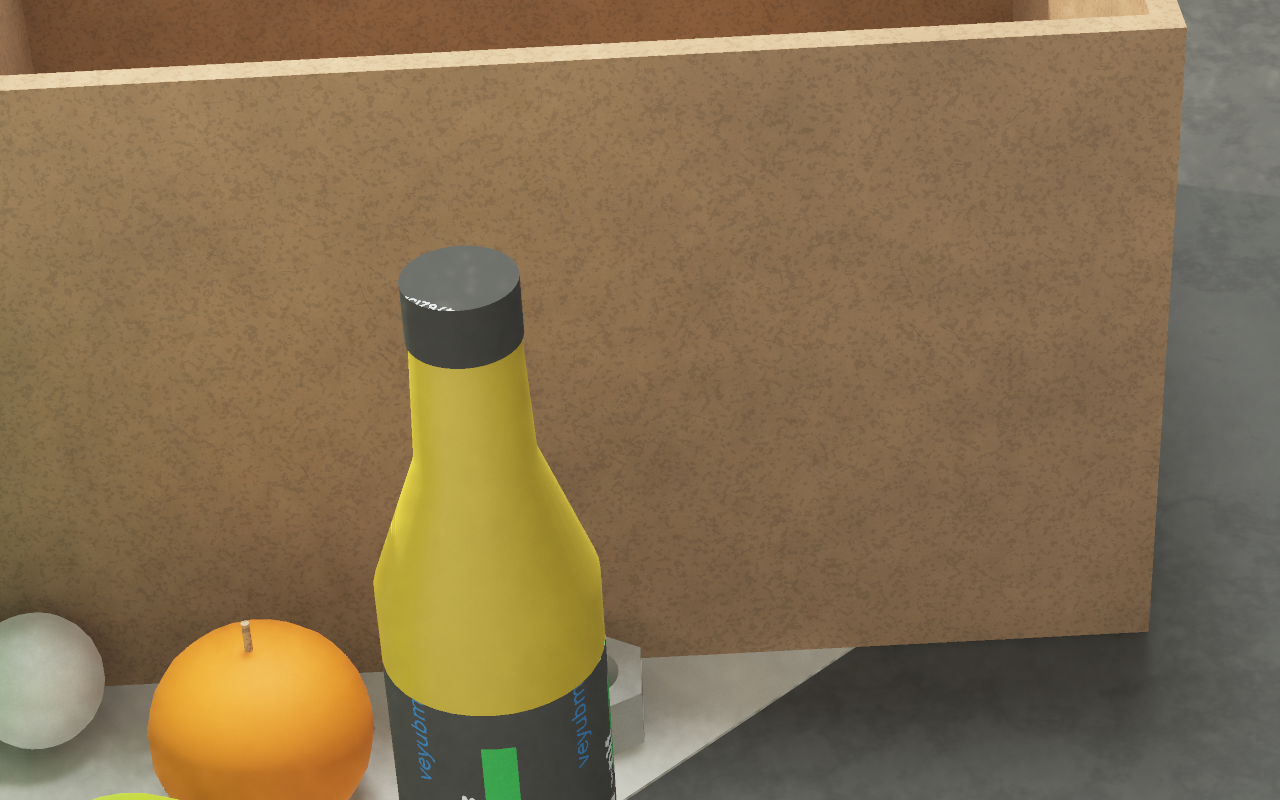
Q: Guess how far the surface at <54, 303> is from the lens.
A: 90.3 cm.
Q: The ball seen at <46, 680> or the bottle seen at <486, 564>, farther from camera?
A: The ball.
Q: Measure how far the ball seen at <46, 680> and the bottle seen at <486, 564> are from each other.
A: 22.4 cm.
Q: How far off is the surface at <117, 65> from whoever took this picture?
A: 118.6 cm.
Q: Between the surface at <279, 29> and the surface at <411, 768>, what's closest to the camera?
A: The surface at <411, 768>.
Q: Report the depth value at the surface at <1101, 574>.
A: 97.2 cm.
